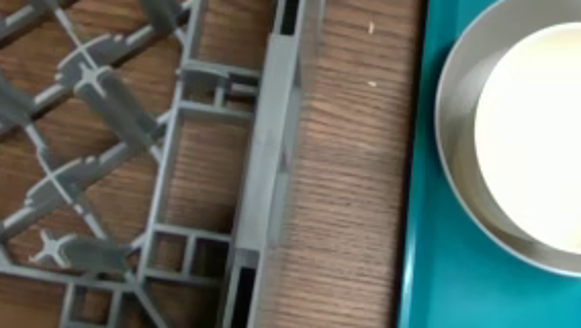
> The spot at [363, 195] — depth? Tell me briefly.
30.0cm from the camera.
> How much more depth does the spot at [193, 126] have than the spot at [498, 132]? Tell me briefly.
Around 8.3cm, I think.
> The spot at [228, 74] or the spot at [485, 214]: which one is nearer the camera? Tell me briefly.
Pretty sure it's the spot at [485, 214].
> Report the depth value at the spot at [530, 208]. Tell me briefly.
The camera is 21.0cm from the spot at [530, 208].
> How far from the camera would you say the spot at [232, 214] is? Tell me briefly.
Approximately 29.1cm.
